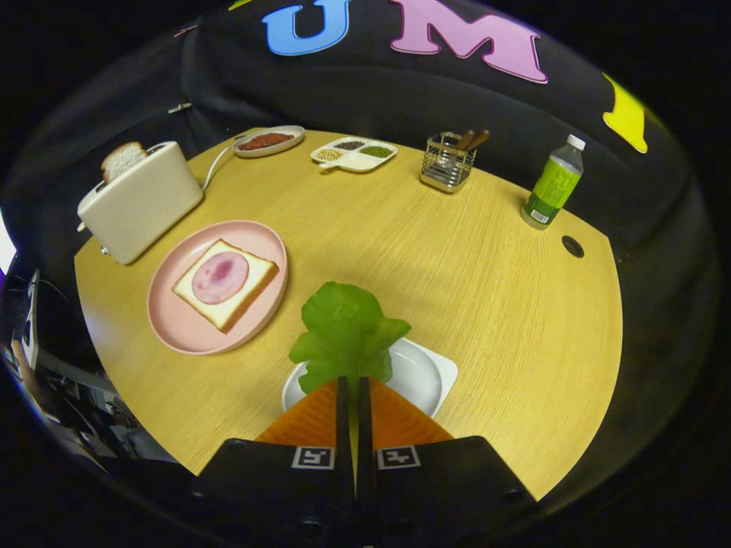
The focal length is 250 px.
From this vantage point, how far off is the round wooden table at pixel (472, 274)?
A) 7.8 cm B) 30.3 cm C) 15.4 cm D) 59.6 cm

B

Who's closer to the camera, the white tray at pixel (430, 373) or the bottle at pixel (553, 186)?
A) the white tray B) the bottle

A

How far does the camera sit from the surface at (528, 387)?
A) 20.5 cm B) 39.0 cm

A

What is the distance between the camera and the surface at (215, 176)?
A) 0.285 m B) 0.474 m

B

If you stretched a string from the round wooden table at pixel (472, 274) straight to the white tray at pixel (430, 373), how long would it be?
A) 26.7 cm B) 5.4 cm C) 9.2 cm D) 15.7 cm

D

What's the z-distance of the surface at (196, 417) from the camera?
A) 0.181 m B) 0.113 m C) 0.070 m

A

